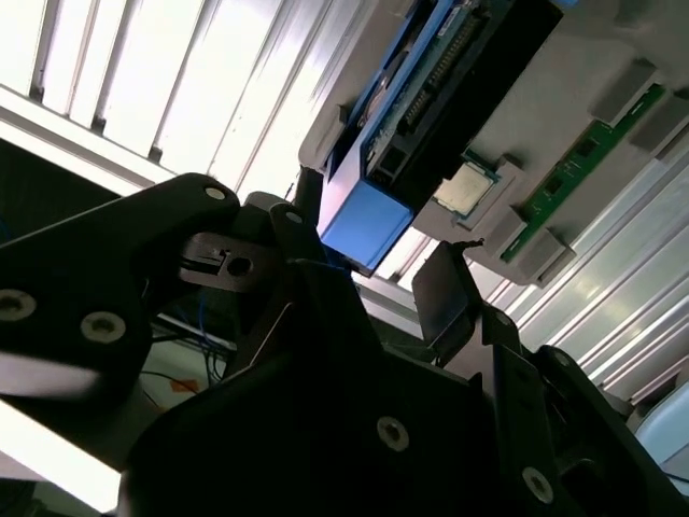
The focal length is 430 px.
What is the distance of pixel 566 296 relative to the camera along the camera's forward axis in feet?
1.14

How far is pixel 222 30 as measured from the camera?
0.832ft

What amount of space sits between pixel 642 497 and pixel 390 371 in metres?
0.06

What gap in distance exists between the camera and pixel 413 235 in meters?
0.32

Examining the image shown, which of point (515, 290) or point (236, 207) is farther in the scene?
point (515, 290)

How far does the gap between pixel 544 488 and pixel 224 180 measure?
0.28 meters

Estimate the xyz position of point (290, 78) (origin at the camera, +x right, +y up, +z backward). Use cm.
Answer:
(-3.3, 11.2, -26.7)

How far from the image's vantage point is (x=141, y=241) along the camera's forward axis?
8.0 cm

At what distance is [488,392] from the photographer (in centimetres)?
8.7

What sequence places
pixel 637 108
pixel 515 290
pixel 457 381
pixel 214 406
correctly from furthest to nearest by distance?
1. pixel 515 290
2. pixel 637 108
3. pixel 457 381
4. pixel 214 406

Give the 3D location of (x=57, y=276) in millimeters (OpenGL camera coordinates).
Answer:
(-44, -3, -66)

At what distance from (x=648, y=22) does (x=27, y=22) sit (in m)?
0.31

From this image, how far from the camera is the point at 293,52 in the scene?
10.21 inches

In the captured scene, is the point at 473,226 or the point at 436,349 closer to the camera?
the point at 436,349

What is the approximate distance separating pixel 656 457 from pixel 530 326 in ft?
0.59

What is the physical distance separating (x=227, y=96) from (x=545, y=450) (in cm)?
26.5

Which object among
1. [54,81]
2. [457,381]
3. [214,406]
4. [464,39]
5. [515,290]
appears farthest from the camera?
[515,290]

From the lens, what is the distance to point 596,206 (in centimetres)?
30.0

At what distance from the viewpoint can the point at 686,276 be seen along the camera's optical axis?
1.103ft

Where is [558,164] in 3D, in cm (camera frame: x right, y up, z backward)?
(14.4, 6.1, -28.3)

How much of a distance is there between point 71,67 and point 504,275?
33.1cm

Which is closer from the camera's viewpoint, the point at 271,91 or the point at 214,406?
the point at 214,406

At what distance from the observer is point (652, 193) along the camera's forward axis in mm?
301
